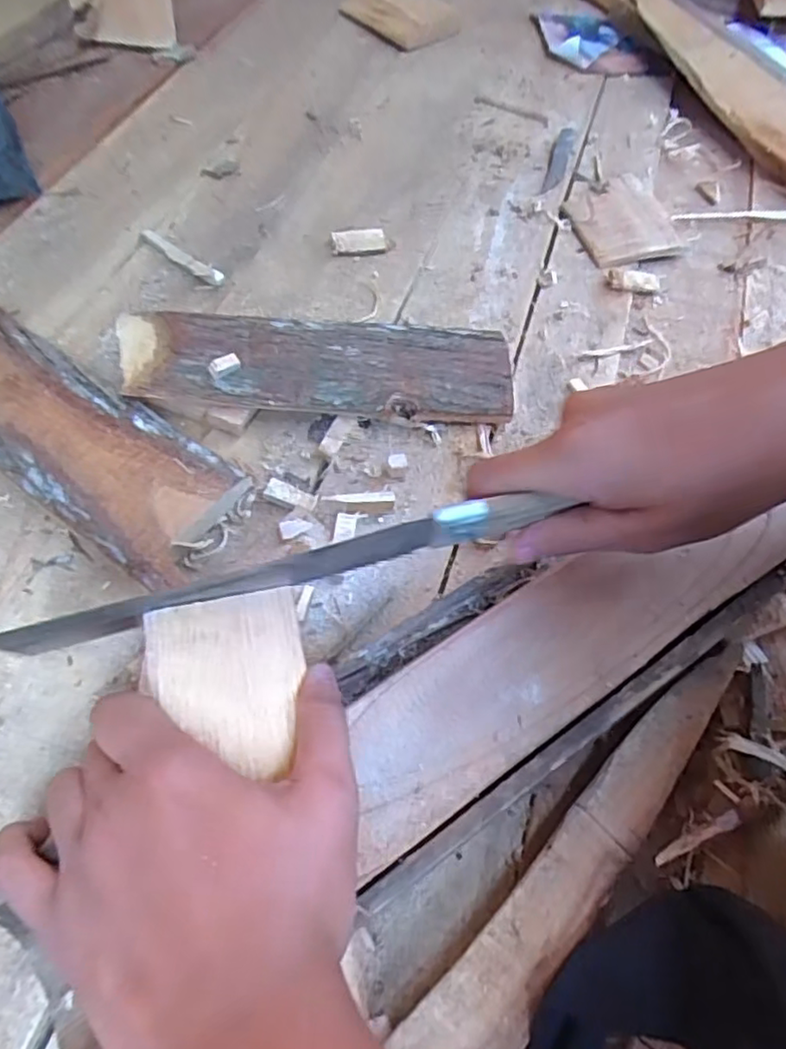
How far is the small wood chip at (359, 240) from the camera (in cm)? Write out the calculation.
Endpoints: (330, 245), (387, 240)
True size ≈ 4.4 cm
Size in pixels = √((387 - 330)² + (245 - 240)²) = 57 px
Focal length ≈ 630 px
Distance from the camera = focal length · true size / size in pixels = 630 · 4.4 / 57 = 48.6 cm
